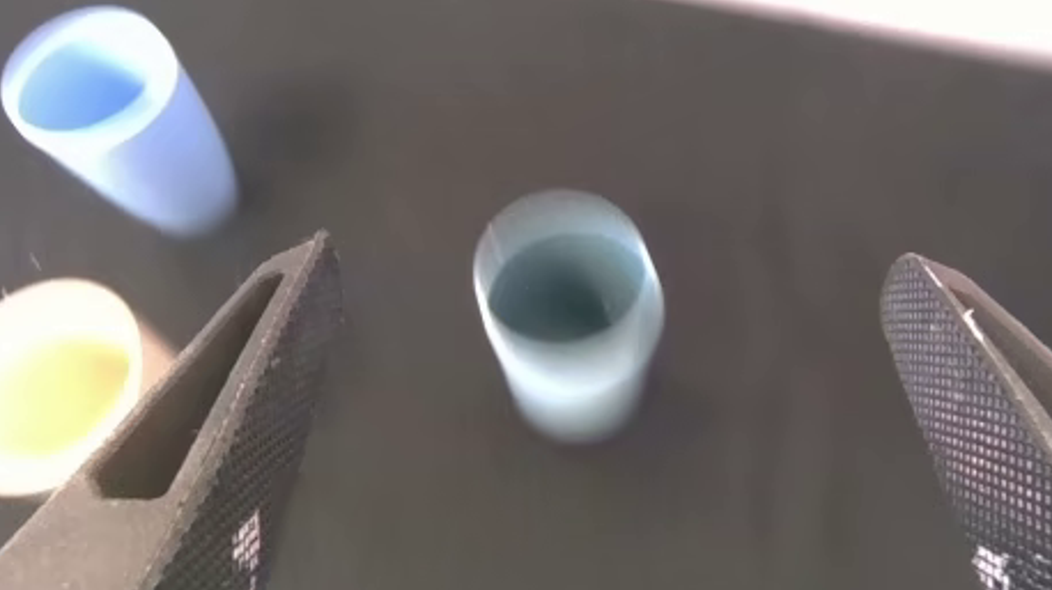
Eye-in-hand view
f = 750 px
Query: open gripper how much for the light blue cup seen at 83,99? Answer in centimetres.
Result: 7.8 centimetres
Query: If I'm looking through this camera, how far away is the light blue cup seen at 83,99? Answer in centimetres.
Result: 38.3 centimetres
